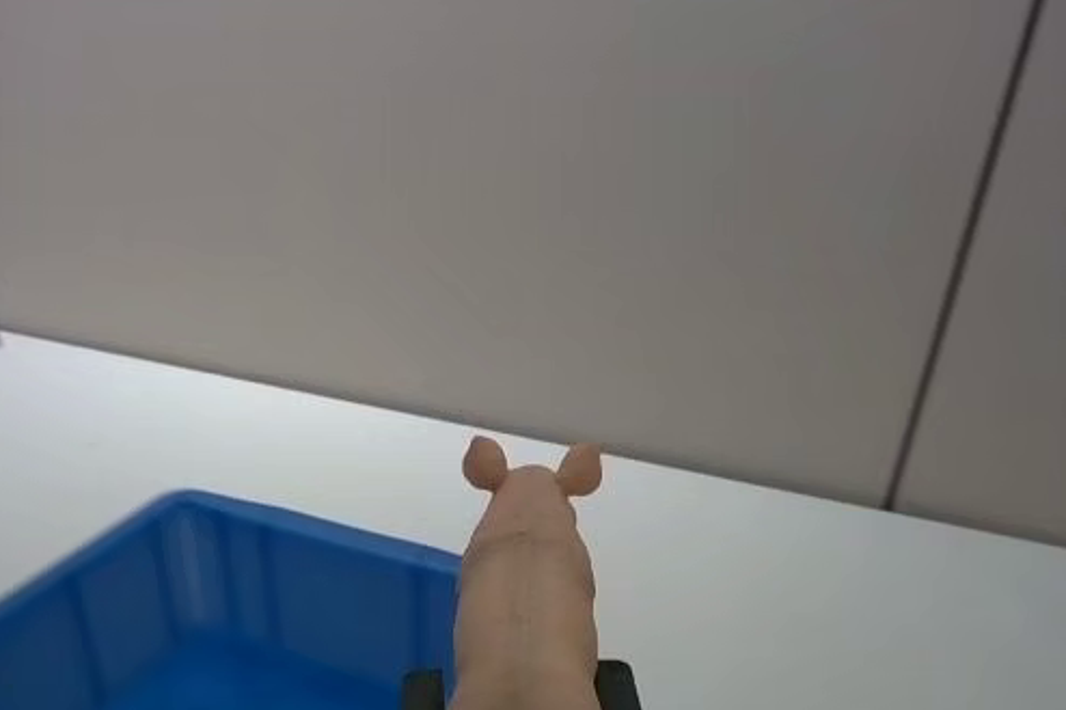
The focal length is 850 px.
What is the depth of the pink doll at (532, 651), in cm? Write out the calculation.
True span ≈ 2.5 cm
Edges: (456, 651), (596, 651)
Span in pixels = 596 - 456 = 140 px
Depth = focal length × true span / span in pixels = 850 × 2.5 / 140 = 15.2 cm
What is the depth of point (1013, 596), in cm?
45.5
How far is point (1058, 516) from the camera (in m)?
0.498
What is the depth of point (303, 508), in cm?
50.6
